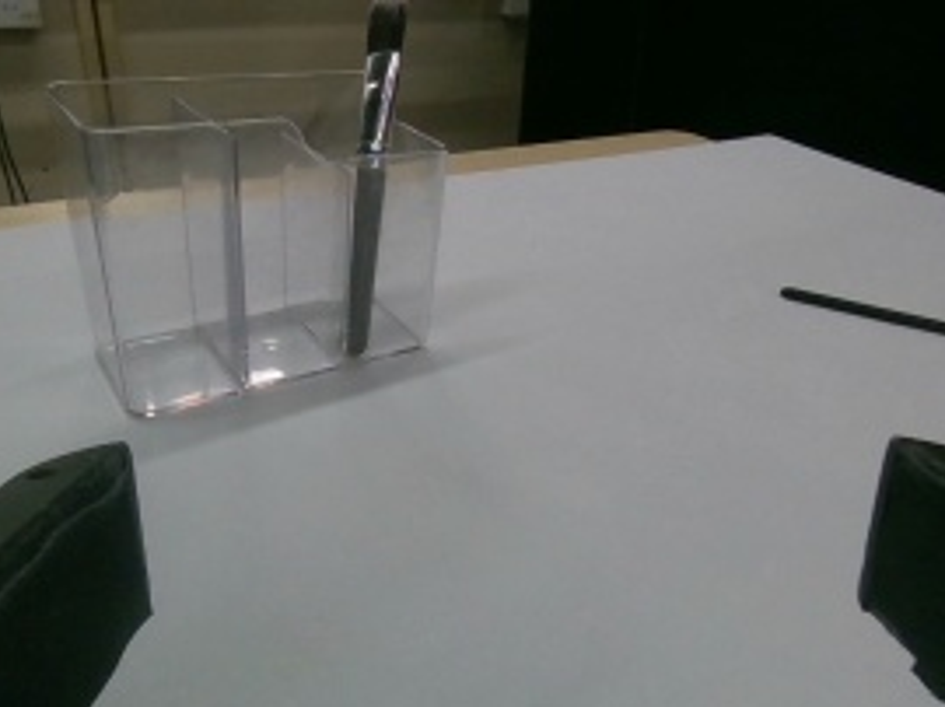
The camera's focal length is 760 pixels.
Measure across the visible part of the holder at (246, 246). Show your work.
True span ≈ 11.5 cm
Opposite edges: (237, 76), (289, 379)
Span in the image = sqrt((289 - 237)^2 + (379 - 76)^2) = 307 px
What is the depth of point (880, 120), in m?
1.029
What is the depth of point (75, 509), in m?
0.076
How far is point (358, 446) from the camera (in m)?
0.271
